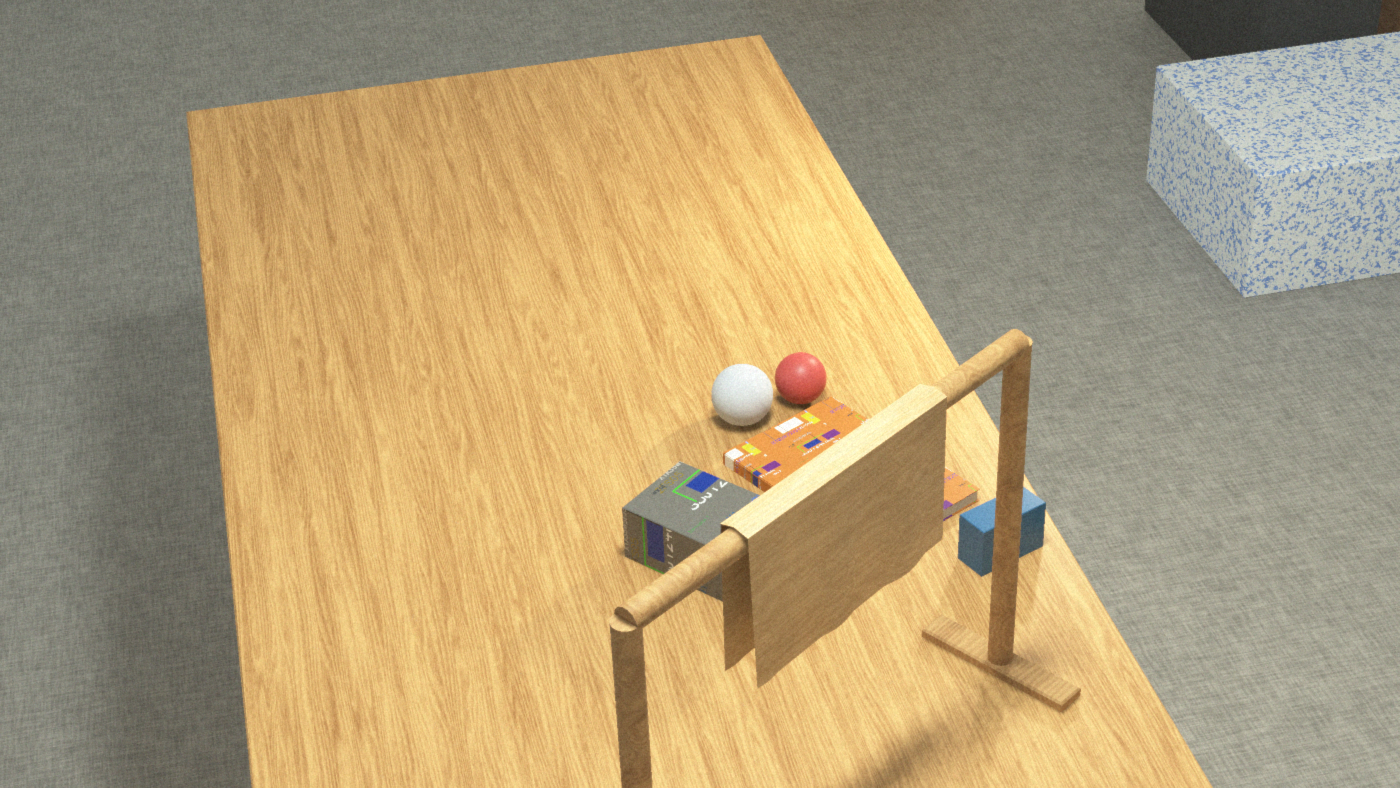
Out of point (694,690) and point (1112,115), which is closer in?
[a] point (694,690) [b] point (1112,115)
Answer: a
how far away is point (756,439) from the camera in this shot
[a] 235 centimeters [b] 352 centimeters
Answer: a
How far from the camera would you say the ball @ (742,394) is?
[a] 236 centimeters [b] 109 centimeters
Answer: a
